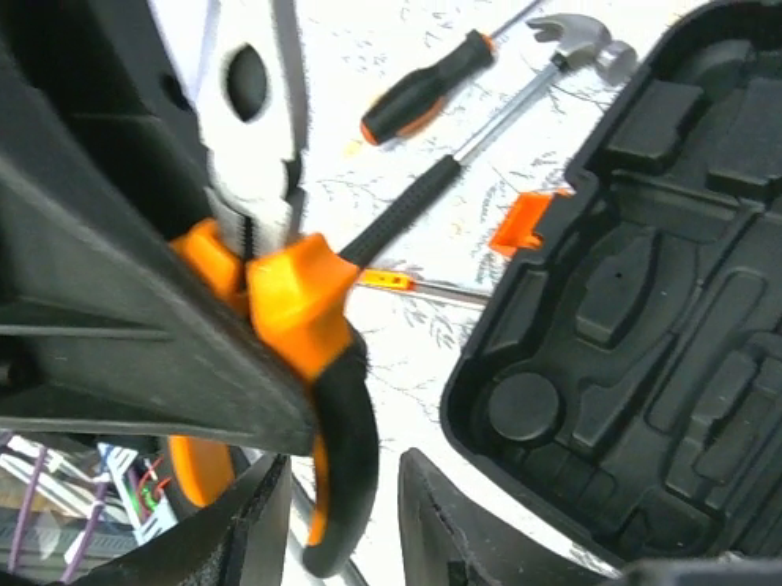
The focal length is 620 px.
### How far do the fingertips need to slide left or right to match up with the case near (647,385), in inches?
Should be 5.3 in to the right.

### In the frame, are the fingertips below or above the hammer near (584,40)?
The fingertips appear below the hammer near (584,40) in the frame.

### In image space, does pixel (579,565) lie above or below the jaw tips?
In the photo, pixel (579,565) is below the jaw tips.

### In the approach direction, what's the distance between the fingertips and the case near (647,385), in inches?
Still 3.7 in.

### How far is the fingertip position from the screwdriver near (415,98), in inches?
Approximately 12.9 in.

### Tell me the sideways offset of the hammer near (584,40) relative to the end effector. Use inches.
About 5.3 in to the right.

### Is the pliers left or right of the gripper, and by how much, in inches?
Best guess: 0.4 in to the left.

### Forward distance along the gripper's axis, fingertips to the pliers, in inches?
Something like 0.3 in.

